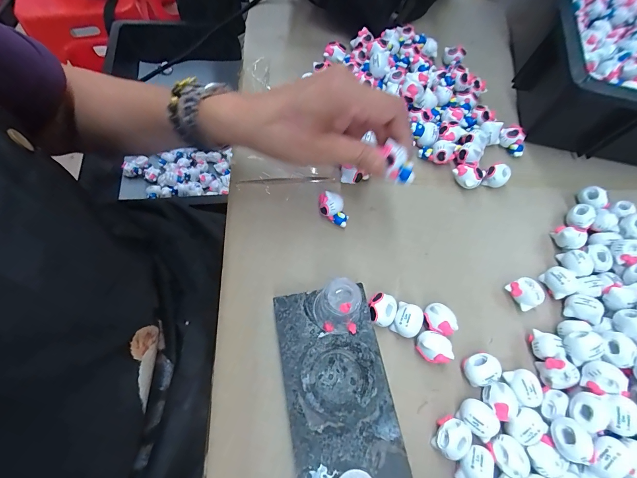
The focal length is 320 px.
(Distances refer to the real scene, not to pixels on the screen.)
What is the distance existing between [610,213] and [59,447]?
44.8 centimetres

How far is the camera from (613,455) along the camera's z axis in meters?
0.205

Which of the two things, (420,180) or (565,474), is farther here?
(420,180)

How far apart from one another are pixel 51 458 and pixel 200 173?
496 mm

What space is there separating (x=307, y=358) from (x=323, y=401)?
0.099 feet

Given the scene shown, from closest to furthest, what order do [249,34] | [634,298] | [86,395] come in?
[86,395] → [634,298] → [249,34]

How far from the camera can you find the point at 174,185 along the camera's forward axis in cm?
56.3

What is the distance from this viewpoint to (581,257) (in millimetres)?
287

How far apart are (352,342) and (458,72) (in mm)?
324

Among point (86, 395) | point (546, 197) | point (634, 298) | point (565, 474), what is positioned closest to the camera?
point (86, 395)

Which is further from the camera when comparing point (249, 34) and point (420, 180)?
point (249, 34)

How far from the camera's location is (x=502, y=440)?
0.728 ft

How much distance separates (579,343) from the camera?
0.787ft

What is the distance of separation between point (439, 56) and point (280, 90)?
293 millimetres

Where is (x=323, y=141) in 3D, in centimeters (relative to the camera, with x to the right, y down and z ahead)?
(0.3, -7.0, 22.6)

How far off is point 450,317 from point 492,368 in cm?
4.5

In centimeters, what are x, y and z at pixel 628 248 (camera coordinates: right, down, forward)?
(27.0, 0.8, 27.6)

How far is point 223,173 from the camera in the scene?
0.601 meters

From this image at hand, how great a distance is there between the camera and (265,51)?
0.388m

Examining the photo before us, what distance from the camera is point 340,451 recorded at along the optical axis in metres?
0.208

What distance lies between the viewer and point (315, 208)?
0.982 ft

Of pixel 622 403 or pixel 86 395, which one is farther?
pixel 622 403

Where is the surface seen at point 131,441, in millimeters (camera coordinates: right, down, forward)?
(-111, 120, 188)
